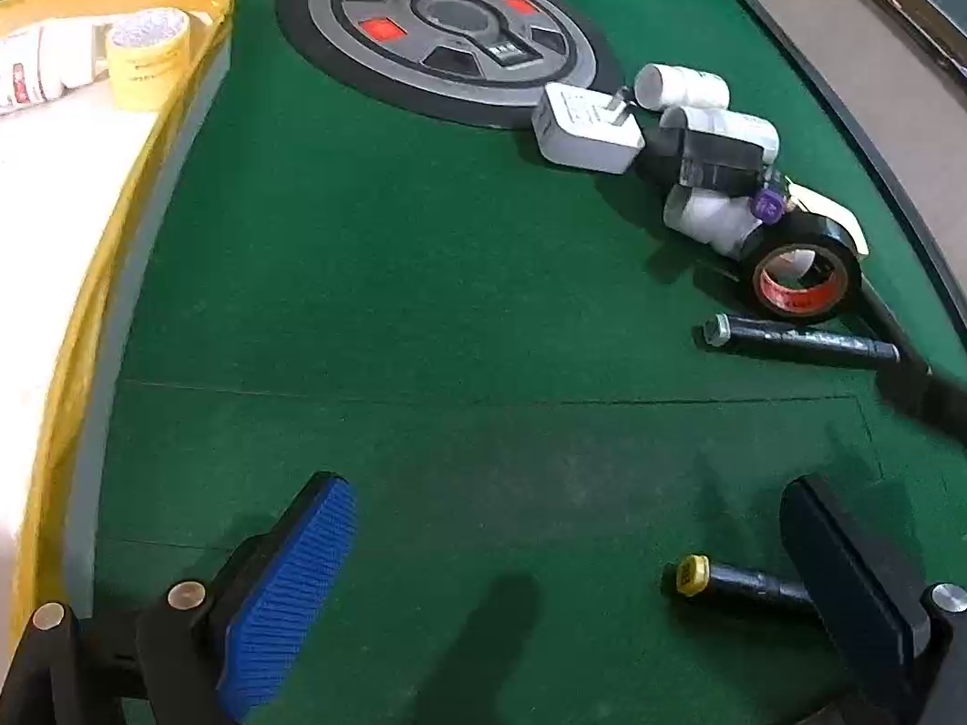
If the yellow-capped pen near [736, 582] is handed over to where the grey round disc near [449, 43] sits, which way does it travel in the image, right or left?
left
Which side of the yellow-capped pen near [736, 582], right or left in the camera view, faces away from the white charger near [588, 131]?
right
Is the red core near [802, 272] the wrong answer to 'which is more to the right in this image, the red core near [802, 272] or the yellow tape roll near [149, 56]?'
no
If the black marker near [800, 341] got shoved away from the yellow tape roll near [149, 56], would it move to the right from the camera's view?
yes
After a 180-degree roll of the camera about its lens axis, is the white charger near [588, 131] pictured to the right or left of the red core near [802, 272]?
right
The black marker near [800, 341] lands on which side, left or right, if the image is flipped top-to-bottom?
right
